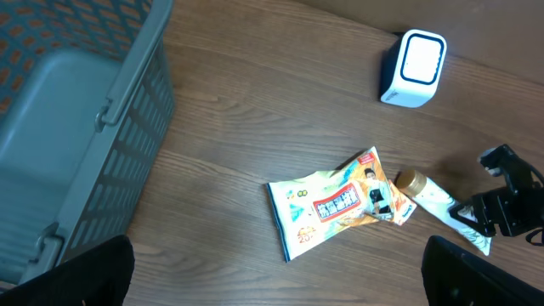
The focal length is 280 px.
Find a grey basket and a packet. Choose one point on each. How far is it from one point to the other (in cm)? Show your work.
Grey basket: at (87, 94), depth ≈ 47.3 cm
Packet: at (331, 201), depth ≈ 47.1 cm
Difference across the image ≈ 45.9 cm
Depth difference = 47.3 - 47.1 = 0.2 cm
Distance = √(difference across the image² + depth difference²) = √(45.9² + 0.2²) = 45.9 cm
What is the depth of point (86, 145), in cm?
46.0
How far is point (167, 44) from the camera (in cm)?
52.6
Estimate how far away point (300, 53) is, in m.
0.56
